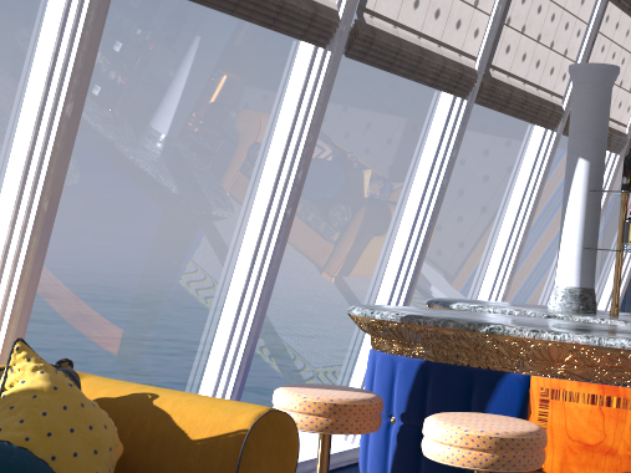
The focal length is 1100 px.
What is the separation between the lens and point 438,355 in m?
3.99

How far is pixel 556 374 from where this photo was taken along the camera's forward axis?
3.76 m

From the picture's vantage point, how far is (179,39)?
1001 inches

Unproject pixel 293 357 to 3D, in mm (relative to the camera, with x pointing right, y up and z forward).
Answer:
(-556, -3031, 27453)

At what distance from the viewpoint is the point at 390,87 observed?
27.8m

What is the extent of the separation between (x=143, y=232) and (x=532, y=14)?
19114 mm

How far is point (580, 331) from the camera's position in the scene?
12.4 feet

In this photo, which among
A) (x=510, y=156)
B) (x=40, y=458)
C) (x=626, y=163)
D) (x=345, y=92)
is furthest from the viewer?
(x=510, y=156)

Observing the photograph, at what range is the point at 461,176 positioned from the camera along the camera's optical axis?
29.0 metres

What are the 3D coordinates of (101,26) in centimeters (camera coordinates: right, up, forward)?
(-72, 71, 381)

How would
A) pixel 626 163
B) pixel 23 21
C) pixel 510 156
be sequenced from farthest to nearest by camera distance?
pixel 510 156 > pixel 23 21 > pixel 626 163

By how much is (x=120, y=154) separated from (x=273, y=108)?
13.1 feet

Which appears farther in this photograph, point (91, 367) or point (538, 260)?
point (538, 260)

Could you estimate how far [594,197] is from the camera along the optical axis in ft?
16.4

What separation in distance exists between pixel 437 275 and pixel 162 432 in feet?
86.1

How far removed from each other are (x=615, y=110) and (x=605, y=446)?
205 inches

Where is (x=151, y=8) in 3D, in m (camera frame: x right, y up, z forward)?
(-3.68, 5.11, 25.18)

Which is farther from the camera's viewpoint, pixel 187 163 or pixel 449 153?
pixel 187 163

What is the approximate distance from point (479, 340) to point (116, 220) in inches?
844

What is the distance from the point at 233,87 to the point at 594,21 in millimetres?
19034

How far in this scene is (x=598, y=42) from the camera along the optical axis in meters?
7.69

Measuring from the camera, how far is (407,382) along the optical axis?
406cm

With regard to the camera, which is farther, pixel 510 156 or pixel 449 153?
pixel 510 156
